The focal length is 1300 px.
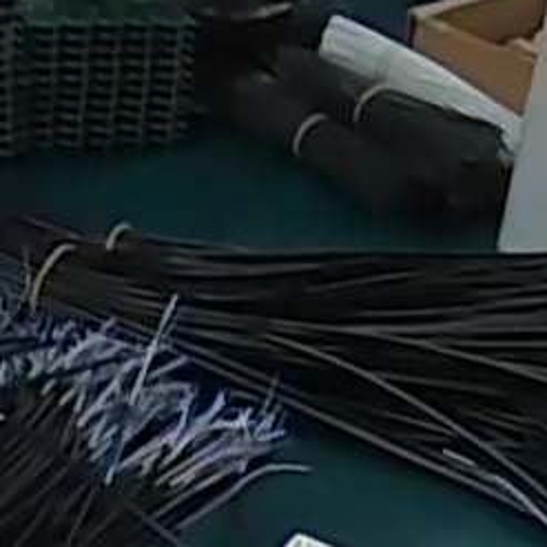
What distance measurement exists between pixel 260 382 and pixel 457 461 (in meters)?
0.088

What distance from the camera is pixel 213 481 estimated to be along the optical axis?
19.30 inches

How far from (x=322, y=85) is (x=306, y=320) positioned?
0.304 metres

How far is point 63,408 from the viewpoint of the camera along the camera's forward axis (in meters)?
0.480

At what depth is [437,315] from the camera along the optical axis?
54.4 centimetres

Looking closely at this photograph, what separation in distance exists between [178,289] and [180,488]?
0.101 m

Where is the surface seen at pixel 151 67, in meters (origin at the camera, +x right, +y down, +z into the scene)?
(-0.074, -0.125, 0.798)

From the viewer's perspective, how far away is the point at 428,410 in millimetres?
531

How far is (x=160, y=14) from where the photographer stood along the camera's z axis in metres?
0.785

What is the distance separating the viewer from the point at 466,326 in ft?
1.768

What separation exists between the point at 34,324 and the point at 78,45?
0.254m

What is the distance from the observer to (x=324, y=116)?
801 mm

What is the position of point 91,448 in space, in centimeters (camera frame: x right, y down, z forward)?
(-6.7, 6.4, 47.7)

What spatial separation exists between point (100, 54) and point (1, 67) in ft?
0.208

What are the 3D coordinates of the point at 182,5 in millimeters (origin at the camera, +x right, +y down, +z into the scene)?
(-55, -162, 796)

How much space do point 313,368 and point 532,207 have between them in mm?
294

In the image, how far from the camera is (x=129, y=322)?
55.8cm

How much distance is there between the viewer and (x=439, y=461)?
0.524m
